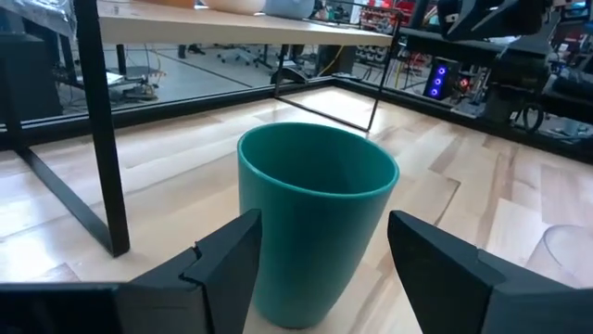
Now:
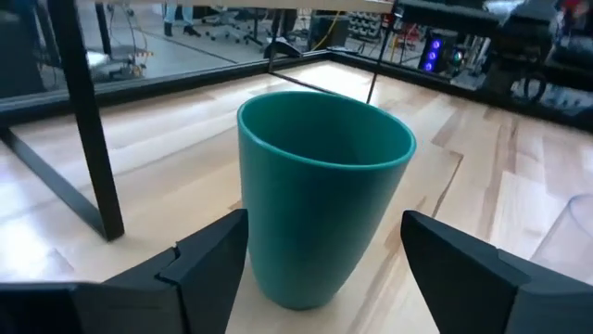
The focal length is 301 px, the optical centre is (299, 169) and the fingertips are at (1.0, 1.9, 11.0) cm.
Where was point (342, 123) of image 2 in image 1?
[333, 153]
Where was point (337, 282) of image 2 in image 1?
[328, 304]
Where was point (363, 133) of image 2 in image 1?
[352, 163]
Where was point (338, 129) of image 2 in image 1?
[331, 158]
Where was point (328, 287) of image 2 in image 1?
[320, 308]
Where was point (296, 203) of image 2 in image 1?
[288, 227]
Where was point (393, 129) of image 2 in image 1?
[379, 160]
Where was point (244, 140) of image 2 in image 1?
[242, 167]
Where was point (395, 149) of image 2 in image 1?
[379, 179]
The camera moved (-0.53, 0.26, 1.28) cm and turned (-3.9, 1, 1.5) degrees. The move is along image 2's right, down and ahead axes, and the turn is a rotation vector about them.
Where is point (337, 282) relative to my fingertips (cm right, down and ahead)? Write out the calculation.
In image 1: (328, 304)
Lens distortion: small
With the camera's turn undone = (328, 304) rotated by (3.9, -1, -1.5) degrees = (325, 279)
Shift in x = 325 − 337 = -12 px
Pixels from centre = 325 − 299 = 26 px
Depth = (focal length × move right − pixels from centre × move ahead) ÷ shift = (301 × (-0.53) − 26 × 1.28) ÷ (-12) = (-159.53 − 33.28) ÷ (-12) = -192.81 ÷ (-12) = 16.1 cm
Right of the camera = (x − centre x) × depth ÷ focal length = (337 − 299) × 16.1 ÷ 301 = 2.0 cm
Down from the camera = (y − centre y) × depth ÷ focal length = (282 − 169) × 16.1 ÷ 301 = 6.0 cm
From the fingertips = (right, down, depth) − fingertips = (2.0, 6.0, 16.1) − (1.0, 1.9, 11.0) = (1.0, 4.1, 5.1) cm
Would the fingertips close on that exact spot? no
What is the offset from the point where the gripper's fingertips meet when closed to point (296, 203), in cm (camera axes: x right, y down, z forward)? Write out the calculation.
In image 1: (288, 227)
Lens distortion: small
With the camera's turn undone = (288, 227) rotated by (3.9, -1, -1.5) degrees = (284, 206)
Shift in x = 284 − 296 = -12 px
Pixels from centre = 284 − 299 = -15 px
Depth = (focal length × move right − pixels from centre × move ahead) ÷ shift = (301 × (-0.53) − (-15) × 1.28) ÷ (-12) = (-159.53 − (-19.2)) ÷ (-12) = -140.33 ÷ (-12) = 11.7 cm
Right of the camera = (x − centre x) × depth ÷ focal length = (296 − 299) × 11.7 ÷ 301 = -0.1 cm
Down from the camera = (y − centre y) × depth ÷ focal length = (203 − 169) × 11.7 ÷ 301 = 1.3 cm
From the fingertips = (right, down, depth) − fingertips = (-0.1, 1.3, 11.7) − (1.0, 1.9, 11.0) = (-1.1, -0.6, 0.7) cm
Would the fingertips close on that exact spot? maybe
